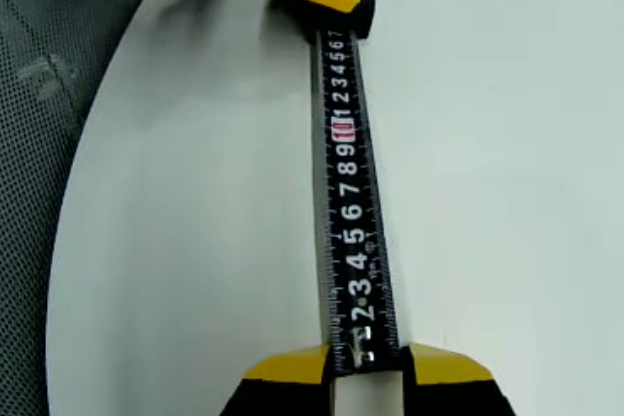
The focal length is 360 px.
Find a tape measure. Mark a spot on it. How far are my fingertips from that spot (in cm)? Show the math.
Where the fingertips would meet: at (368, 342), depth ≈ 12.5 cm
Tape measure: at (364, 337), depth ≈ 11.5 cm
Forward = object depth - fingertip depth = 11.5 - 12.5 = -1.0 cm
Right of the fingertips ≈ -0.2 cm
Down from the fingertips ≈ -0.7 cm
Distance = sqrt(forward^2 + right^2 + down^2) = sqrt((-1.0)^2 + (-0.2)^2 + (-0.7)^2) = 1.2 cm
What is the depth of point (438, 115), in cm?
17.6
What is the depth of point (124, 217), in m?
0.15
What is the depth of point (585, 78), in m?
0.19
